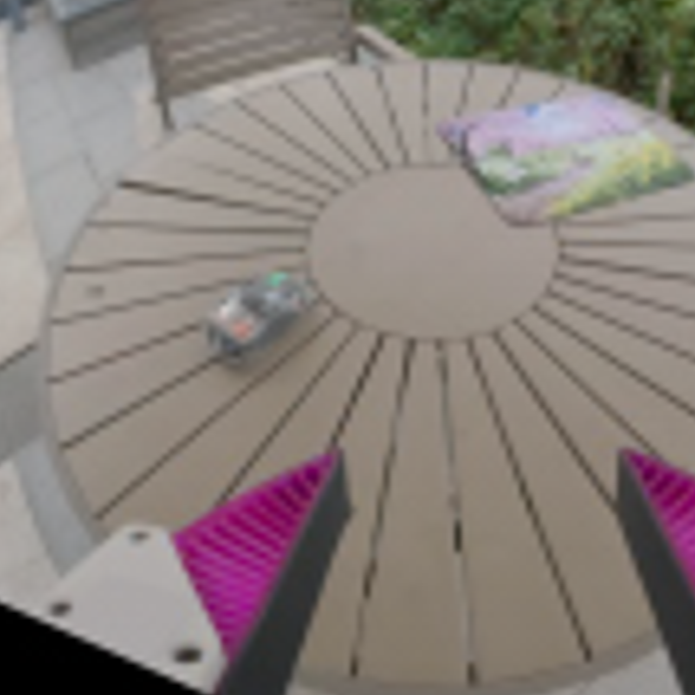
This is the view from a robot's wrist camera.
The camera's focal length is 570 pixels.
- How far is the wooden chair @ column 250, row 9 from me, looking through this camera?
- About 1100 mm.
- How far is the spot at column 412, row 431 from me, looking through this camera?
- About 430 mm.
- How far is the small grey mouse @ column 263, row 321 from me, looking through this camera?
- About 482 mm.
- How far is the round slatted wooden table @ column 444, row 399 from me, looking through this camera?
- About 447 mm.
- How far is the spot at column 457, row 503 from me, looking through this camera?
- About 392 mm.
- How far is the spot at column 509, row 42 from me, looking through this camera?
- About 2068 mm.
